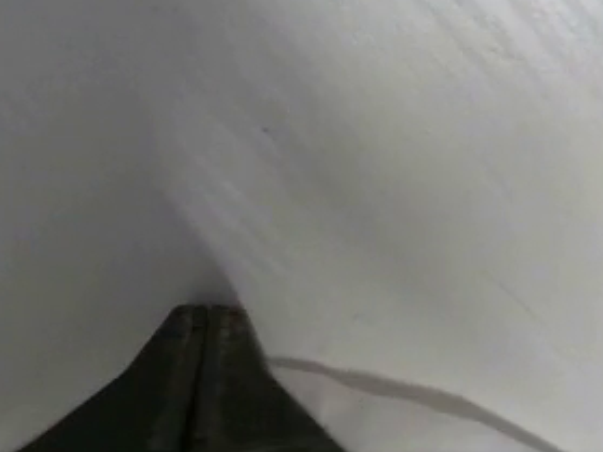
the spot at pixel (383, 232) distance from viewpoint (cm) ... 14.4
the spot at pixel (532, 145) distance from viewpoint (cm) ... 13.8
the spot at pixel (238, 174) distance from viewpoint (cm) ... 13.5
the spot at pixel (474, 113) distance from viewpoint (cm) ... 13.4
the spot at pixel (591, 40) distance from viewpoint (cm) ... 13.0
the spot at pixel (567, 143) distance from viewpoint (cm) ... 13.9
